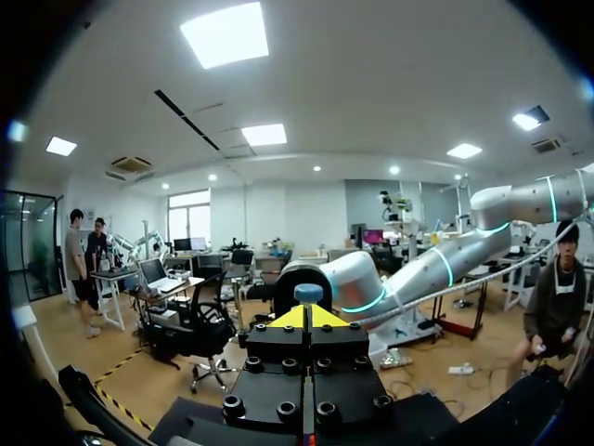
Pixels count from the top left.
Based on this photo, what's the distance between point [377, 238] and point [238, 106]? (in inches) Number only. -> 168.9
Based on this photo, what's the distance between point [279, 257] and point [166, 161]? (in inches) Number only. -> 112.0
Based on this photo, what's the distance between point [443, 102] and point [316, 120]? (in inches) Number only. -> 67.0
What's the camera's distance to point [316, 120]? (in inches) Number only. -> 91.6
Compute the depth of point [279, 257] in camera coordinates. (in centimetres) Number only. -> 343.7
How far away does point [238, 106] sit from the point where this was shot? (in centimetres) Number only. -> 181.7
